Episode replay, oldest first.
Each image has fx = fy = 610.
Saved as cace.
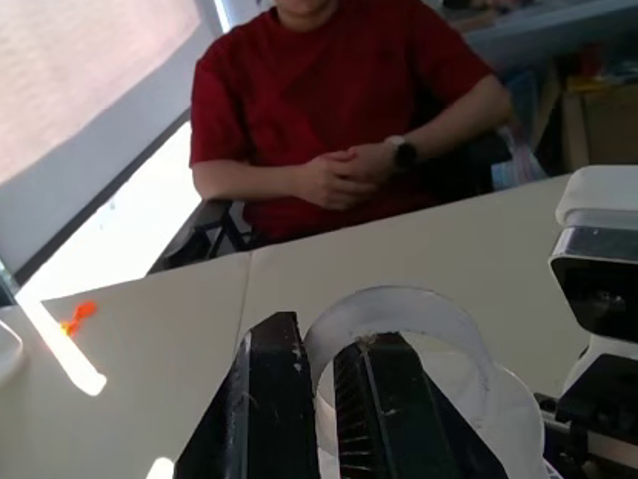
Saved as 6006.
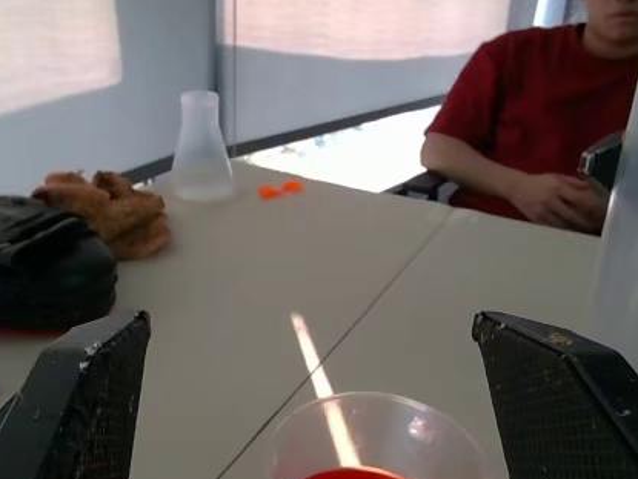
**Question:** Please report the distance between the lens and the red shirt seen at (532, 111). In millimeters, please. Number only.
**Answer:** 1222

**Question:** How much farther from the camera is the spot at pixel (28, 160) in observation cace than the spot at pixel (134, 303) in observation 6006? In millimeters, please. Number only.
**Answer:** 595

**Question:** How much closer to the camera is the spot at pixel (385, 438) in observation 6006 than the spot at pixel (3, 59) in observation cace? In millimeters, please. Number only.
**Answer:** 817

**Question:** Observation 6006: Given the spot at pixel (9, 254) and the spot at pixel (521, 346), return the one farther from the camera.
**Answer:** spot at pixel (9, 254)

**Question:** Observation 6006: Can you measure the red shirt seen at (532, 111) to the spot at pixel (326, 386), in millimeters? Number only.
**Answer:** 934

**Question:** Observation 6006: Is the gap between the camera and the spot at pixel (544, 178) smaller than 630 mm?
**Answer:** no

